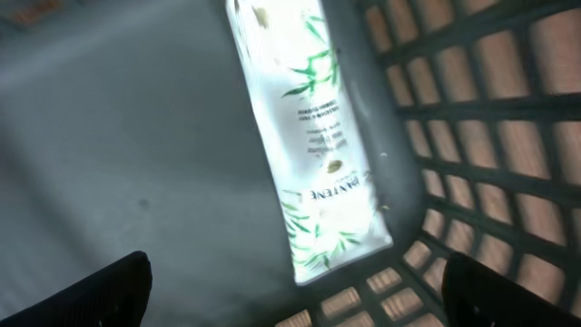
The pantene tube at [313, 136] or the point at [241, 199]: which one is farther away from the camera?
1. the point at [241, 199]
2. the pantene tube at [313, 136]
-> 1
